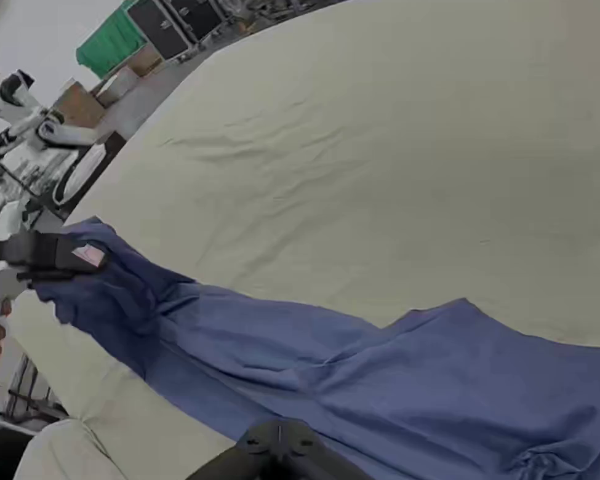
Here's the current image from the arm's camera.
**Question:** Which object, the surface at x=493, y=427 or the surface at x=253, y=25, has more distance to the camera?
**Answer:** the surface at x=253, y=25

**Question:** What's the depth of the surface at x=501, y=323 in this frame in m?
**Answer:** 0.26m

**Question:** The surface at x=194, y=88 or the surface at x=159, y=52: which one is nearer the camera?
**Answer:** the surface at x=194, y=88

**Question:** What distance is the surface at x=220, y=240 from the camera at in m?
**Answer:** 0.51m

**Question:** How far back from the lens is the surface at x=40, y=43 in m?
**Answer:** 6.30m

